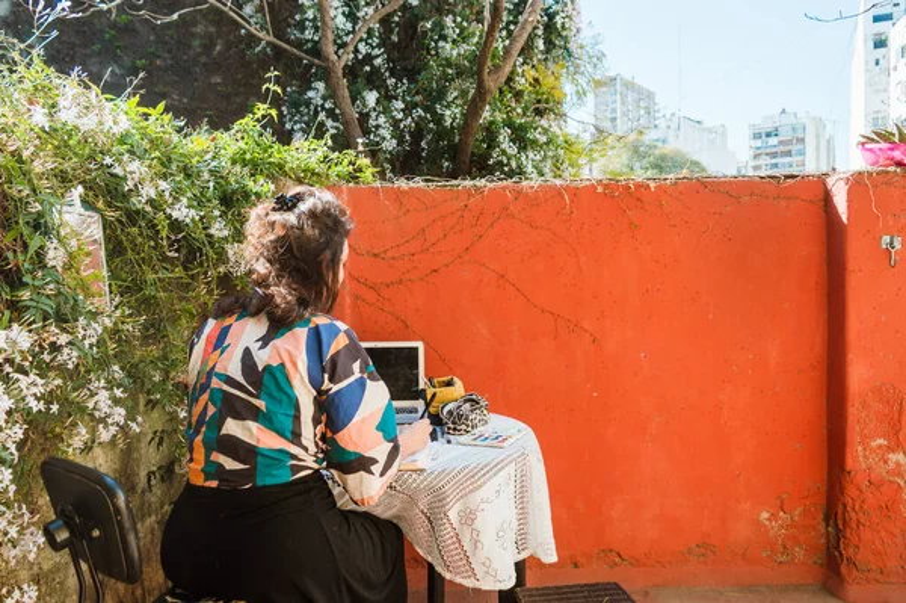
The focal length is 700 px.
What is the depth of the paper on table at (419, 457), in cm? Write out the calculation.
Endpoints: (398, 470), (431, 450)
Real span ≈ 12.1 cm
Span in pixels = √((431 − 398)² + (470 − 450)²) = 39 px
Depth = focal length × real span / span in pixels = 700 × 12.1 / 39 = 217.2 cm
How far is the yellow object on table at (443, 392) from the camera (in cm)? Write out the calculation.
Endpoints: (424, 393), (465, 393)
Real span ≈ 16.5 cm
Span in pixels = 465 − 424 = 41 px
Depth = focal length × real span / span in pixels = 700 × 16.5 / 41 = 281.7 cm
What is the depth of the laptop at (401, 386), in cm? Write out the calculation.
Endpoints: (398, 342), (398, 424)
Real span ≈ 33.1 cm
Span in pixels = 424 − 342 = 82 px
Depth = focal length × real span / span in pixels = 700 × 33.1 / 82 = 282.6 cm
